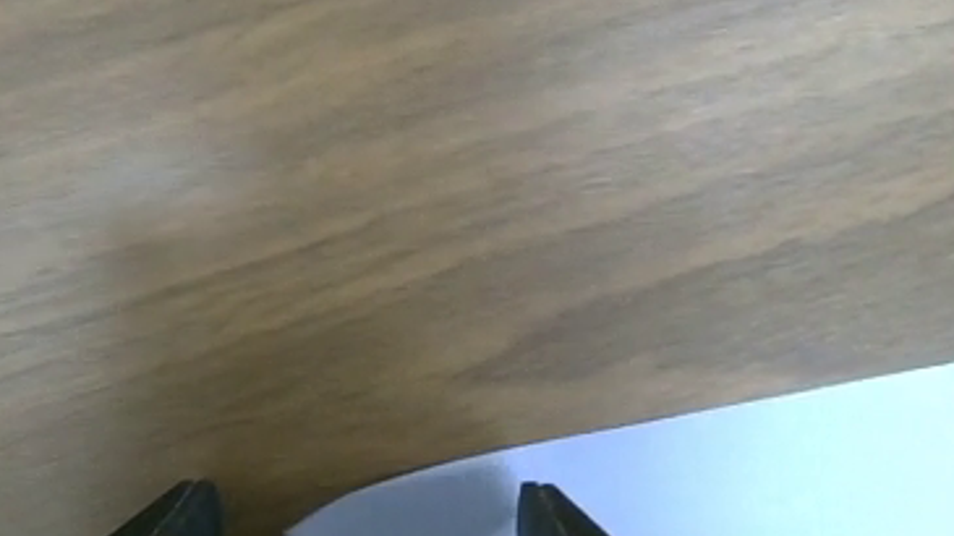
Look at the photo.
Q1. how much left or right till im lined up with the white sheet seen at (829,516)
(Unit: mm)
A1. right by 74 mm

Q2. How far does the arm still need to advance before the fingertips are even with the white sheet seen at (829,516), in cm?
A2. approx. 0.7 cm

